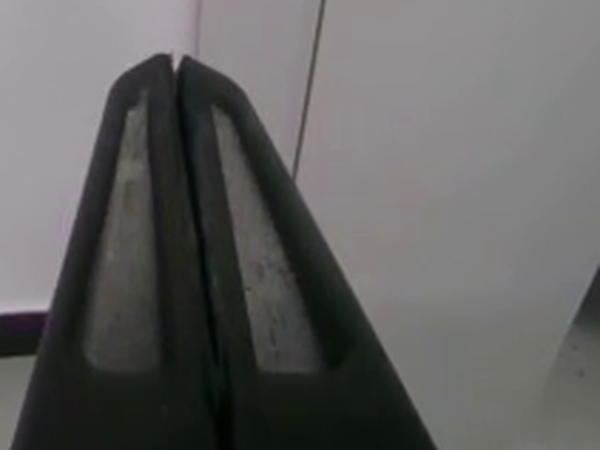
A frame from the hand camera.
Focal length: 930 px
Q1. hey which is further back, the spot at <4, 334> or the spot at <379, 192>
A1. spot at <4, 334>

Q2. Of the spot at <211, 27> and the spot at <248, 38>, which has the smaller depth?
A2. spot at <248, 38>

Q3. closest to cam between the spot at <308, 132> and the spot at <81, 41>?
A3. spot at <308, 132>

